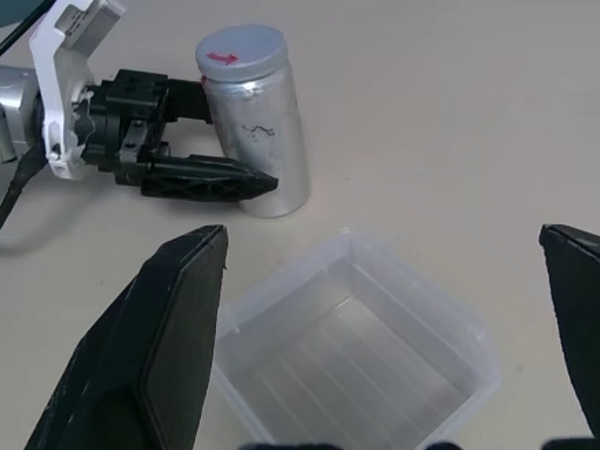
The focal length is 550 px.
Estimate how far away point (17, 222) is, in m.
0.404
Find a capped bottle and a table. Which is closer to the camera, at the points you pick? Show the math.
Capped bottle: pixel (255, 120), depth ≈ 31.3 cm
Table: pixel (596, 48), depth ≈ 49.5 cm
Comparison: 31.3 < 49.5
Closer to the camera: capped bottle
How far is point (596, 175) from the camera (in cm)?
37.2
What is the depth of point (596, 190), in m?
0.361
